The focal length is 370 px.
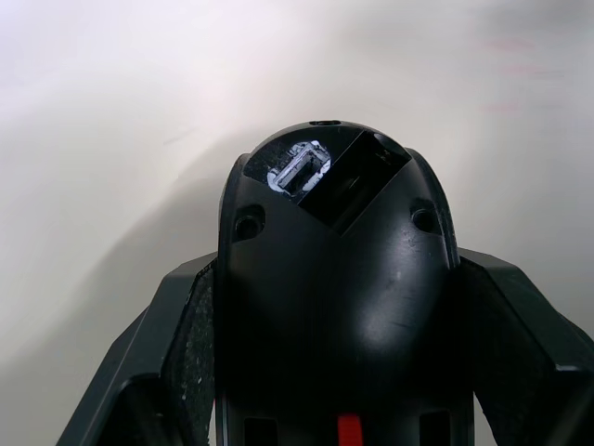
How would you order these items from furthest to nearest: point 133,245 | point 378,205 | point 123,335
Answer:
point 133,245, point 378,205, point 123,335

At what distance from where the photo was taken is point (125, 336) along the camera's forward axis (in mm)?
61

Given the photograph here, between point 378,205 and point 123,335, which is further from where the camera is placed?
point 378,205

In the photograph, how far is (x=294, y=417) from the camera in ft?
0.229

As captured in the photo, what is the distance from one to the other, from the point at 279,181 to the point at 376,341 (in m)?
0.042

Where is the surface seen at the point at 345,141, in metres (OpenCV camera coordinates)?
(0.012, -0.021, 0.094)

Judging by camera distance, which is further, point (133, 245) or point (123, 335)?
point (133, 245)

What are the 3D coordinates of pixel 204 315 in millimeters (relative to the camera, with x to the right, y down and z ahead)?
(-19, 18, 72)

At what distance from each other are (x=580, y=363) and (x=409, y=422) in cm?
3.2

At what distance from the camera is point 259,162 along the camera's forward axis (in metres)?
0.092

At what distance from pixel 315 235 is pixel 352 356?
0.025 meters

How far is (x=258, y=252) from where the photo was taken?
78mm

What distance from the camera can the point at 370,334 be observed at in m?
0.072

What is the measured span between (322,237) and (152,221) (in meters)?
0.091

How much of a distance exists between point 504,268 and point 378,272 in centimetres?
2.5

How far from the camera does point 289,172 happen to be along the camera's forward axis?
0.292 feet

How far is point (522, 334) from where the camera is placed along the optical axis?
2.32 inches

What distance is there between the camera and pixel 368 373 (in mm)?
70

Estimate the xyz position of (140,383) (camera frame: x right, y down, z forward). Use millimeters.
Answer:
(-24, 24, 54)

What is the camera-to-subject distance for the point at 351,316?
0.237 ft

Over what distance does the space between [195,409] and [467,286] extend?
0.059m

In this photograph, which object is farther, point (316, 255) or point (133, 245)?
point (133, 245)

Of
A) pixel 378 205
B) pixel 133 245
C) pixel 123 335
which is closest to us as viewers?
pixel 123 335
